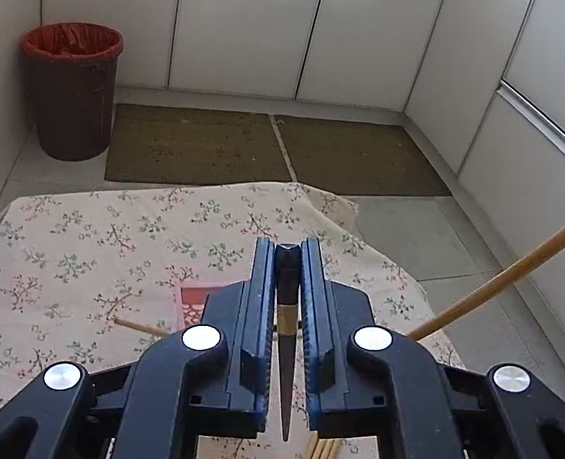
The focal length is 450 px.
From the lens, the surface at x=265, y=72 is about 127.8 centimeters away.
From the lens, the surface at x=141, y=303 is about 51.1 centimeters away.
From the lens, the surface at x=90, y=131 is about 102.9 centimeters away.
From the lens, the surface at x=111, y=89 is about 100.8 centimeters away.
